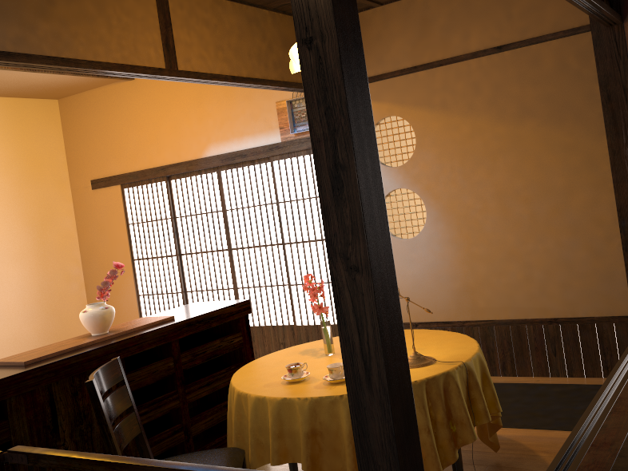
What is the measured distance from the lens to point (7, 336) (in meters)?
7.24

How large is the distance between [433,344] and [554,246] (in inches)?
70.2

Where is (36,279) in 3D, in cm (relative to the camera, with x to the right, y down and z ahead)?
(-290, 45, 755)

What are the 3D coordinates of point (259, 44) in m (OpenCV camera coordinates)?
(-0.41, -1.42, 5.19)

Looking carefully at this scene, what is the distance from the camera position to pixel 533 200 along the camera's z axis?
5.16 meters

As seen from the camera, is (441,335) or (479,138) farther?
(479,138)

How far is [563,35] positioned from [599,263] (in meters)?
1.64

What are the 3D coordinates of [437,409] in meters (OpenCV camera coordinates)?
(0.56, 0.78, 3.21)

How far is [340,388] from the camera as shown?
128 inches

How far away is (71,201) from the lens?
798 cm

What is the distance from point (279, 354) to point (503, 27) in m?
2.90

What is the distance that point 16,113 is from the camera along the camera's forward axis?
7.49m

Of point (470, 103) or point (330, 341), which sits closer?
point (330, 341)

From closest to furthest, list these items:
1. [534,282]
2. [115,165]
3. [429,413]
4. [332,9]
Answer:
[332,9]
[429,413]
[534,282]
[115,165]

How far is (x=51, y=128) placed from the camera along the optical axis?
25.7 feet

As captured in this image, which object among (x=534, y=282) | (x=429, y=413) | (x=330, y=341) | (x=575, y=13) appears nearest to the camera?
(x=429, y=413)

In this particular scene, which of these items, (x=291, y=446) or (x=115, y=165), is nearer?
(x=291, y=446)

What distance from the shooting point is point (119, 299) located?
7756 millimetres

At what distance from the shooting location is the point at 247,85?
510 centimetres

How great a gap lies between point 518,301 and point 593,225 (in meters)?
0.81

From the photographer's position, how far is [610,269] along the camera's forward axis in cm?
493

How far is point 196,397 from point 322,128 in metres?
3.04

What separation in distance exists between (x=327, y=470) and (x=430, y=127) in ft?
10.3
